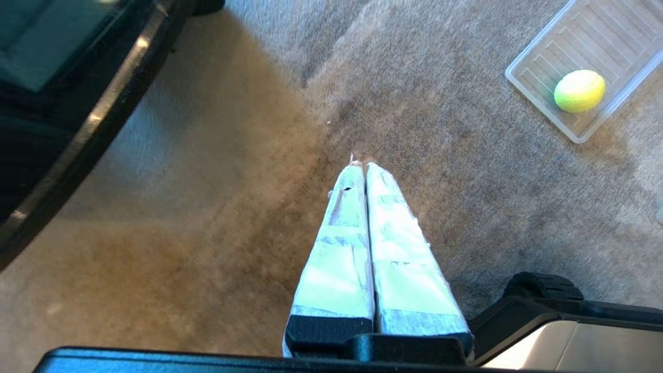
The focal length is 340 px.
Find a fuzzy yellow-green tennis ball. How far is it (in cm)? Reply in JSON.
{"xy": [581, 86], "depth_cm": 51.7}
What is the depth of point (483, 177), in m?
0.578
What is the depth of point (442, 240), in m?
0.579
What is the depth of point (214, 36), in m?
0.569
